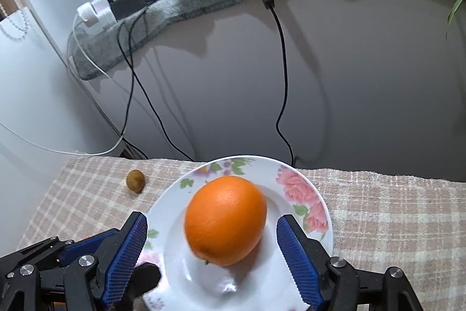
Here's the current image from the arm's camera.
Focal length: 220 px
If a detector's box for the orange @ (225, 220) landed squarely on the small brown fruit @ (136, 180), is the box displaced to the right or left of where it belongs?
left
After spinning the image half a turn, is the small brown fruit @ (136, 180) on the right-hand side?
yes
